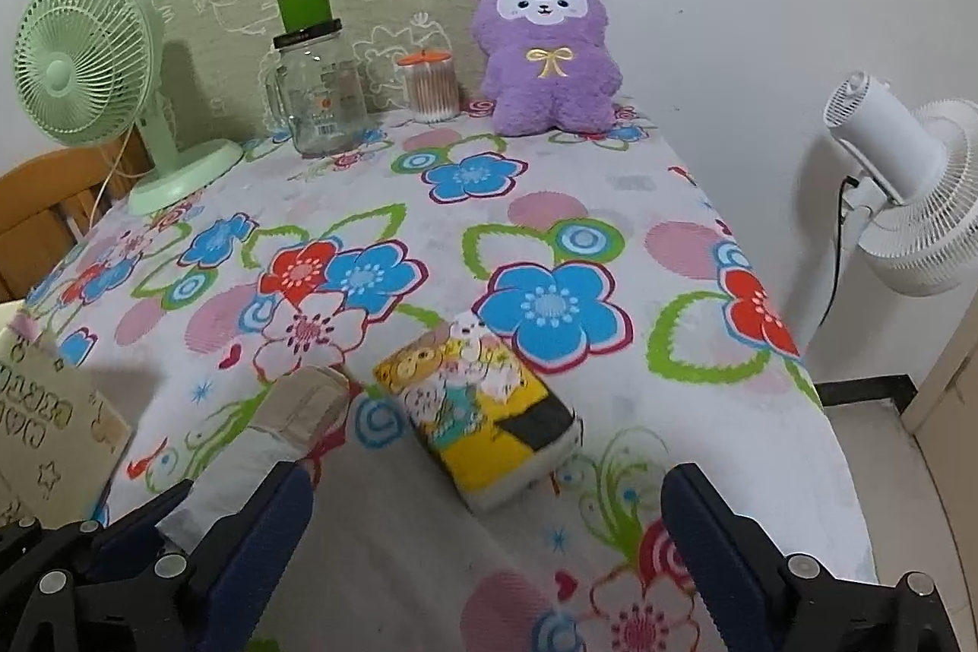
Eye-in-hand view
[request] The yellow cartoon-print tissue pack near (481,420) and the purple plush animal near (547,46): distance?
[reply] 0.376 m
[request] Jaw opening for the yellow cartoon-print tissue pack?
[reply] 0.048 m
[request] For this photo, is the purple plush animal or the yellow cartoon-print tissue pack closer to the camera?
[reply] the yellow cartoon-print tissue pack
